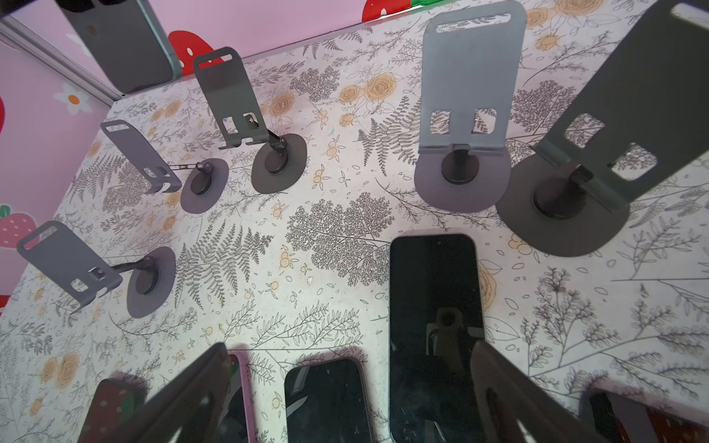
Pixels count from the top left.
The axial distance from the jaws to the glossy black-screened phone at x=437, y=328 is 2.9 inches.
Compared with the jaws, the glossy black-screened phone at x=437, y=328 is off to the right.
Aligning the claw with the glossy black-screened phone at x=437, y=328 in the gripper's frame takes 2.7 inches right and 2.9 inches down.
